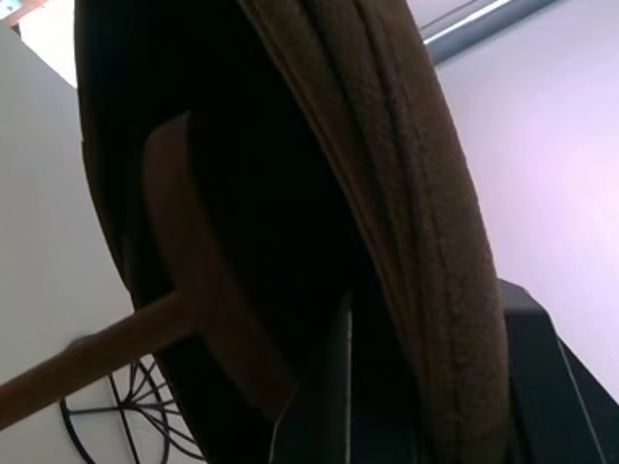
In this image, the depth of the spot at pixel (345, 162) is roughly 7cm.
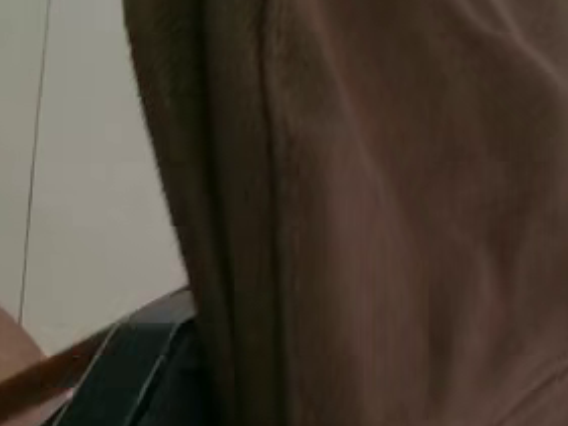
In this image, the depth of the spot at pixel (178, 23) is roughly 8cm.
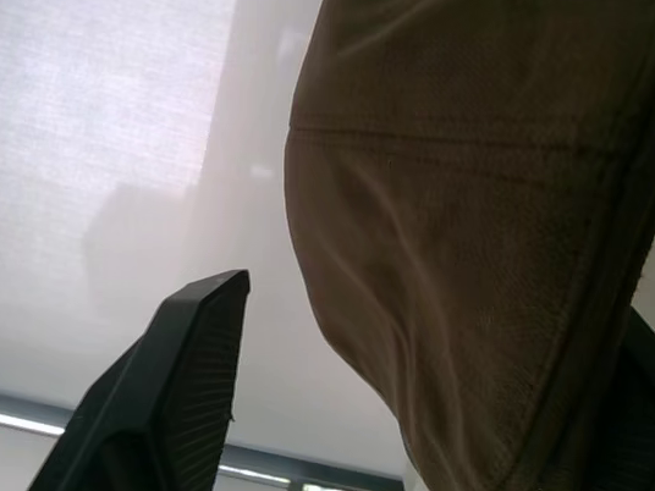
In this image, the depth of the spot at pixel (209, 291) is roughly 8cm.
